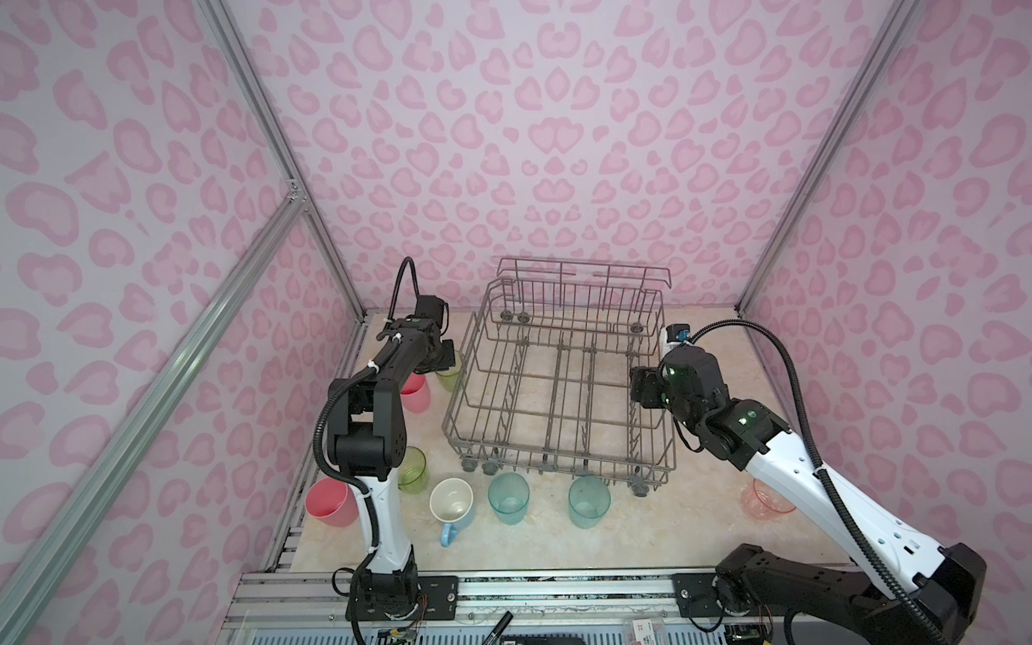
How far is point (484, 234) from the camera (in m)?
1.069
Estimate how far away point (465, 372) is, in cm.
91.9
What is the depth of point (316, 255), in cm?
105.0
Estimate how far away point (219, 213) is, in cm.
73.3
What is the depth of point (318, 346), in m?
1.063
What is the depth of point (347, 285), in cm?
116.3
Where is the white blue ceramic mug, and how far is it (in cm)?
(449, 495), 78.1 cm
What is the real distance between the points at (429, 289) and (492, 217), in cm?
31.4
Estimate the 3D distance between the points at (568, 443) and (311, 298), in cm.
74.4
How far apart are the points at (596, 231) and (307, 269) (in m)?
0.746
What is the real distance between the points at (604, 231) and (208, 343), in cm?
88.4
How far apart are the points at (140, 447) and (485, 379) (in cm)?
64.4
